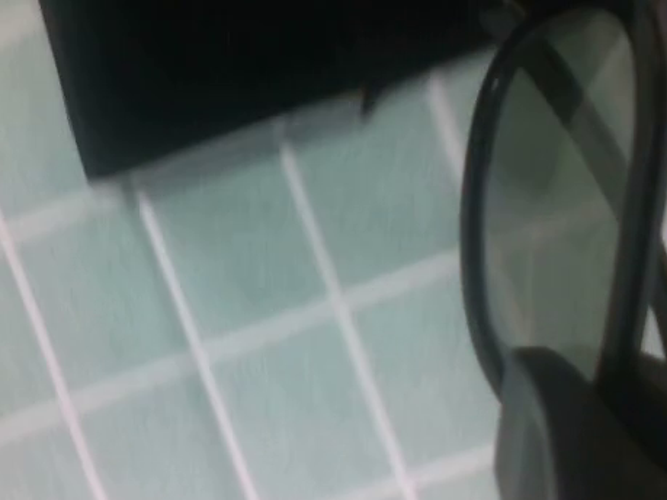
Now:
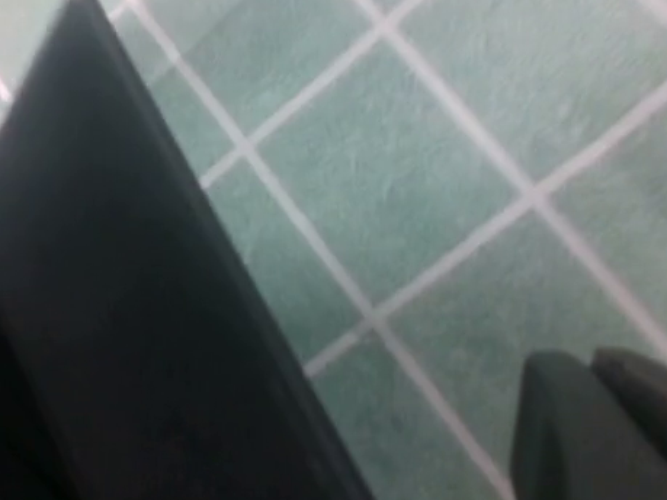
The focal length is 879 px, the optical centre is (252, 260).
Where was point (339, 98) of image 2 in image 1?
out of view
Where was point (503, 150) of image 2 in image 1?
out of view
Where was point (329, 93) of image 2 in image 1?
out of view
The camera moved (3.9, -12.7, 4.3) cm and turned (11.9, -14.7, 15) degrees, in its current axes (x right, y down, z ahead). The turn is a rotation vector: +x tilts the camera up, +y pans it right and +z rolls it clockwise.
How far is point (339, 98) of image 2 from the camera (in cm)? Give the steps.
Same point in image 1: out of view, so can't triangulate
Depth ≈ 19.3 cm
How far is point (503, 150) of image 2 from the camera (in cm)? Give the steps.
Same point in image 1: out of view, so can't triangulate
Depth ≈ 18.0 cm
